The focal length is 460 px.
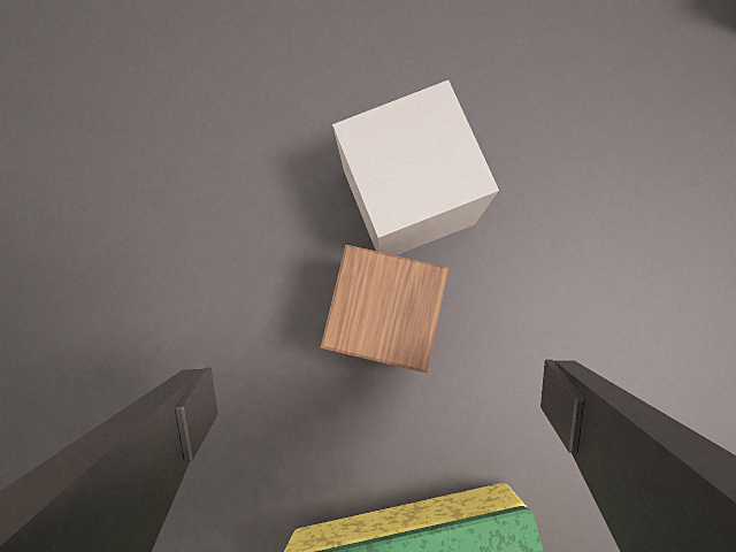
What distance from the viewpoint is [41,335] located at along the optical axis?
0.22 metres

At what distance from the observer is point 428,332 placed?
0.17m

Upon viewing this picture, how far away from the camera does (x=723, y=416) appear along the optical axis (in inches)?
8.01

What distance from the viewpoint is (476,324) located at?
0.702 feet

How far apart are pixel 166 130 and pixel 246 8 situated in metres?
0.08

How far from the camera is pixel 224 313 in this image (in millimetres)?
220

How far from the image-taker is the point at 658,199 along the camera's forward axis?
0.22 meters

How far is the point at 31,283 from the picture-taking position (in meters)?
0.23

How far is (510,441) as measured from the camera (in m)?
0.21

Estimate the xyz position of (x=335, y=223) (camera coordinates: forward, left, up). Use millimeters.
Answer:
(224, 16, 26)

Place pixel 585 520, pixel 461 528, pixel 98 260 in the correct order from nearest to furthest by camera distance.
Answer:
pixel 461 528 → pixel 585 520 → pixel 98 260

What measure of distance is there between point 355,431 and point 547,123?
176mm

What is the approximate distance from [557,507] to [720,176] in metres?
0.17

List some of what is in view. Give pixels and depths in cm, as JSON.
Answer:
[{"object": "cube", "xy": [385, 308], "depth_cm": 17.5}, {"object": "block", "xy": [415, 169], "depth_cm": 17.5}]

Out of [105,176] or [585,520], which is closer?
[585,520]

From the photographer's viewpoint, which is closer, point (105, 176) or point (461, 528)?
point (461, 528)

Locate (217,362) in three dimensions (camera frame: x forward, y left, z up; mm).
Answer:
(216, 71, -41)

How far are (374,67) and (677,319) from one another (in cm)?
19.1
